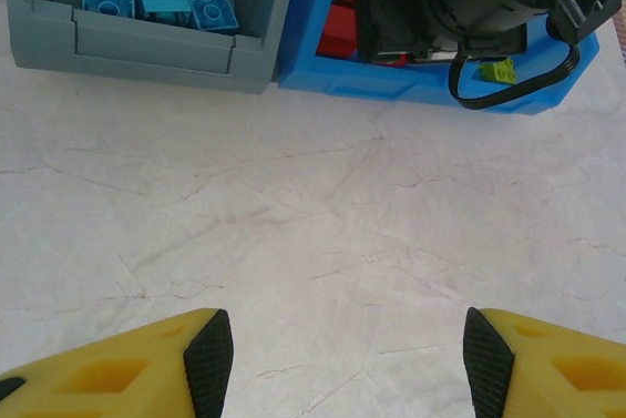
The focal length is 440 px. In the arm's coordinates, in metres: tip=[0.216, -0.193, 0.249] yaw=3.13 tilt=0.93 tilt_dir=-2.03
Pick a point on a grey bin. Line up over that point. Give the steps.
Grey bin: at (153, 46)
Where the gripper would land: (167, 330)
Error right in the image ≈ -0.039 m
Error up in the image ≈ 0.166 m
Image right, in the arm's axes = (cos(yaw), sin(yaw)) = (cos(3.13), sin(3.13)) = (-1.000, 0.012)
Image up, in the arm's axes = (-sin(yaw), cos(yaw)) = (-0.012, -1.000)
Move = error right × image right + error up × image up = -0.039 × (-1.000, 0.012) + 0.166 × (-0.012, -1.000) = (0.037, -0.166) m
Goal = tip + move = (0.216, -0.193) + (0.037, -0.166) = (0.253, -0.359) m
Distance to move = √(0.037² + (-0.166)²) = 0.170 m
Lined up already (within 0.02 m)? 0.170 ≥ 0.02, so no
